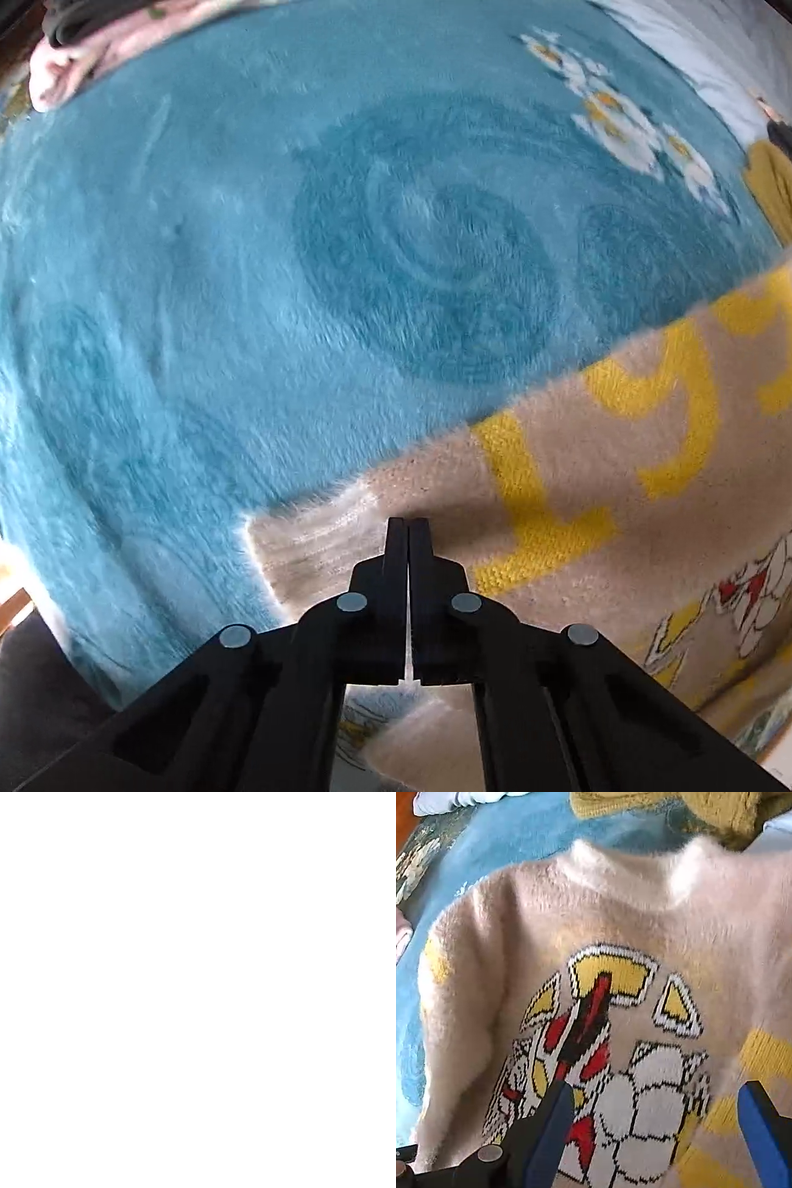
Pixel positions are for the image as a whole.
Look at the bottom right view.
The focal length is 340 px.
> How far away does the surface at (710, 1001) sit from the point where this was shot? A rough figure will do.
Its depth is about 20 centimetres.
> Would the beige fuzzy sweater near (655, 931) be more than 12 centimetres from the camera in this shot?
Yes.
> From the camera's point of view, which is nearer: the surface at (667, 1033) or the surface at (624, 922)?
It looks like the surface at (667, 1033) is nearer.
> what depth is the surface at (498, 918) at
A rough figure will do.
It's 29 centimetres away.
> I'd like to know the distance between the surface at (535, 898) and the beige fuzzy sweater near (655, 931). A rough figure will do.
I'd say 12 centimetres.
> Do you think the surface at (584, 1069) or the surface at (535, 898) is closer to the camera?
The closer one is the surface at (584, 1069).
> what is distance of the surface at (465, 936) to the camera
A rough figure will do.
It's 28 centimetres away.
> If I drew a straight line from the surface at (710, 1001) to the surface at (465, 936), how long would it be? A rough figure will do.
Approximately 21 centimetres.
